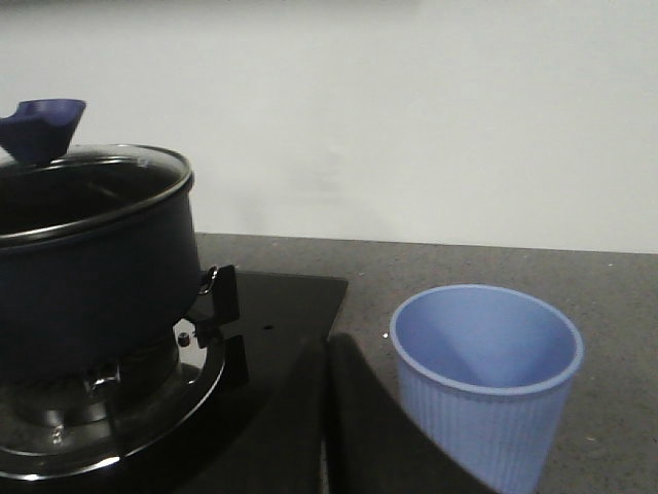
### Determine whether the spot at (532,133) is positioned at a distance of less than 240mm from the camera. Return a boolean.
false

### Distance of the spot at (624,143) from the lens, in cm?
approximately 48.9cm

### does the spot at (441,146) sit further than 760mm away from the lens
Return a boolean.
false

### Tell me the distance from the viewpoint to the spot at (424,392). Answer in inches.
approximately 8.4in

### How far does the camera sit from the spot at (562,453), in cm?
approximately 29.1cm

